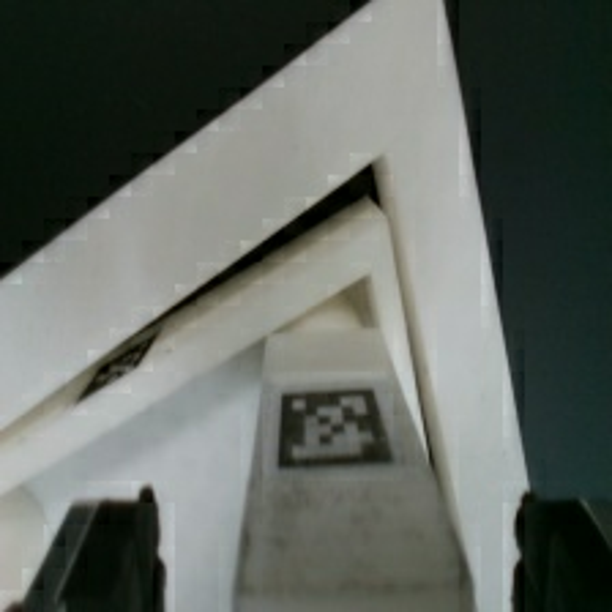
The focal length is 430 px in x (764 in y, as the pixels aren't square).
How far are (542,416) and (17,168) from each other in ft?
0.569

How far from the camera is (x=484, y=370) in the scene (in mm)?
115

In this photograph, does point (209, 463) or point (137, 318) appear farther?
point (209, 463)

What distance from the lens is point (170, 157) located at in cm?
10.5

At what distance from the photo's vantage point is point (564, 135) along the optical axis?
0.440ft

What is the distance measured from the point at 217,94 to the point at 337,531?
3.49 inches

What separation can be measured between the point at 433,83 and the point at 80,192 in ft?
0.341

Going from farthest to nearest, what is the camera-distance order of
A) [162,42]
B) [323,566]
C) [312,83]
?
[162,42]
[312,83]
[323,566]

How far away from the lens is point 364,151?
10.6 centimetres

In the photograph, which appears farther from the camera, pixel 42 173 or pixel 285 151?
pixel 42 173

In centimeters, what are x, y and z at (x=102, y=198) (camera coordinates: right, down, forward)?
(-6.4, -1.8, 13.2)

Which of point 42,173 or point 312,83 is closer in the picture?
point 312,83

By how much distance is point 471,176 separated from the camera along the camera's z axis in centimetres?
10.8

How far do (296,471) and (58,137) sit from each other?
99mm

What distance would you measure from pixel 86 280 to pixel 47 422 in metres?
0.025

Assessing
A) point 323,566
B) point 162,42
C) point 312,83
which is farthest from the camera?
point 162,42

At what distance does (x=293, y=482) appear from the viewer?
7.7 centimetres

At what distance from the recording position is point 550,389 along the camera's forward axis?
0.477ft

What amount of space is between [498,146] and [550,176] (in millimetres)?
18

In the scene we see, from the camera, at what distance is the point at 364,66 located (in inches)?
4.07

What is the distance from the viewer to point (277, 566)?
6.4cm

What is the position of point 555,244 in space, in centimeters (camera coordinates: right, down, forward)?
(7.9, -1.0, 13.9)

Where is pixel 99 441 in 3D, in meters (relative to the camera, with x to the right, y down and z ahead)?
(-0.069, 0.026, 0.142)
